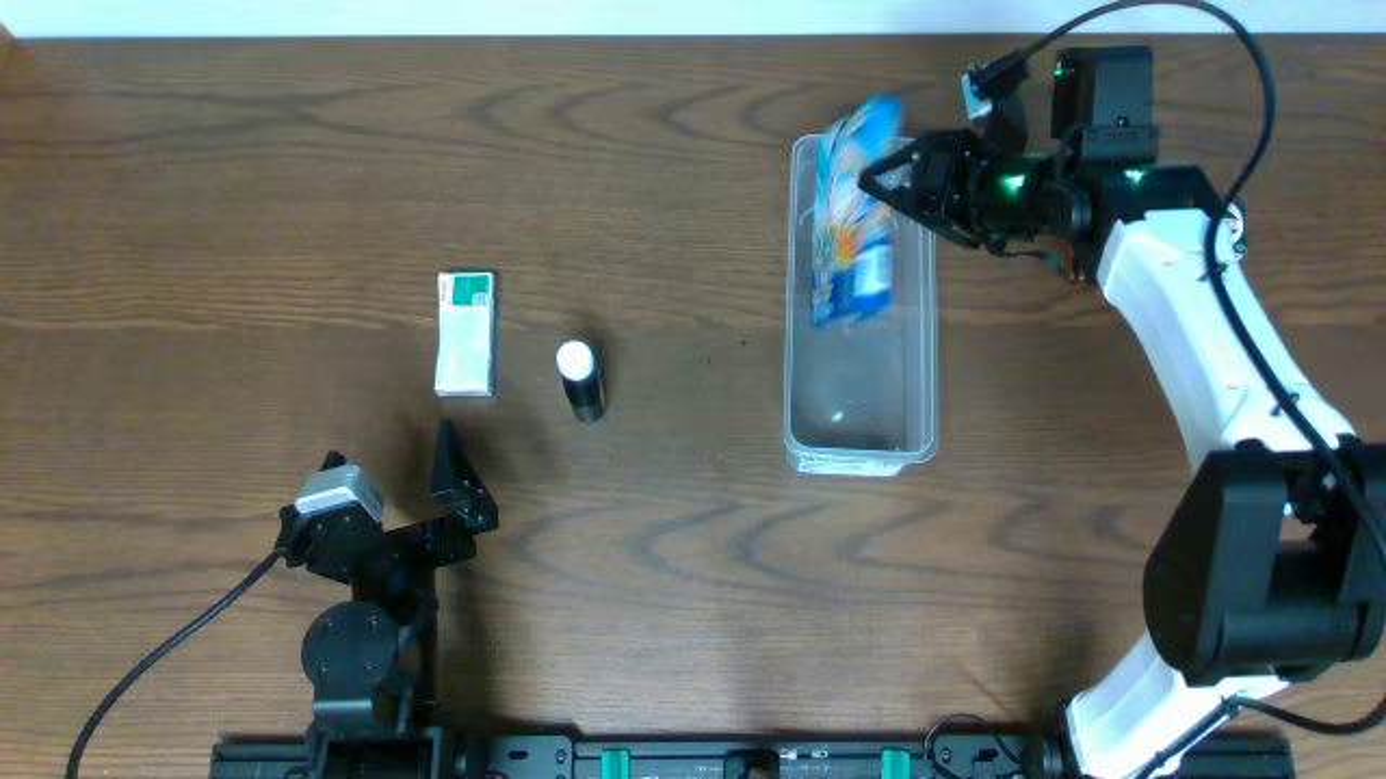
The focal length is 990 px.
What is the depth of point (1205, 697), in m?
0.530
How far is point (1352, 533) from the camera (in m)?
0.480
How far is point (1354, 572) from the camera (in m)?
0.458
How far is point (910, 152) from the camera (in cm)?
75.4
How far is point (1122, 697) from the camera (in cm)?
61.7
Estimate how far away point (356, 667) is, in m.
0.584
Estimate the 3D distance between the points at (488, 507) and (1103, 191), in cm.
46.6
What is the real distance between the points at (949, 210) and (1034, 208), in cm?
5.8
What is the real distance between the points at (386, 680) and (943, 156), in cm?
52.7
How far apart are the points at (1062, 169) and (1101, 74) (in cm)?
7.3
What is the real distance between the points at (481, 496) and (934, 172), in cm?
41.2
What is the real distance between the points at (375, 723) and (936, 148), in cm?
54.8
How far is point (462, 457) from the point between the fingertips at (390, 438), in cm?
6.1
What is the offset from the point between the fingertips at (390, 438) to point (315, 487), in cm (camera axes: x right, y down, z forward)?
-4.7, 3.5, -2.8
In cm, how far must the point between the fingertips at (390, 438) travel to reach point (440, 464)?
7.3
